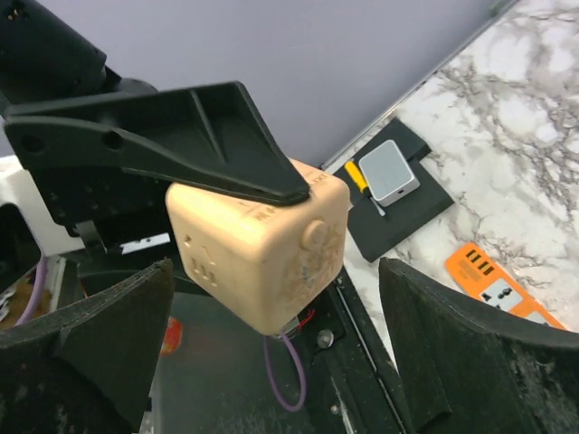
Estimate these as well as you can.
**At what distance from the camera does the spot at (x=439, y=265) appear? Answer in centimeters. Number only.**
50.2

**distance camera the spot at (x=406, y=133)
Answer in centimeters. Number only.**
61.4

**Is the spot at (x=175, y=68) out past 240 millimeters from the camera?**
yes

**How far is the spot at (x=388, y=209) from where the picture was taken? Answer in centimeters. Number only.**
56.7

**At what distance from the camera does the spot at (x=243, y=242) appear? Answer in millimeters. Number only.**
120

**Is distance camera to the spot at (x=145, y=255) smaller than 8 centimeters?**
no

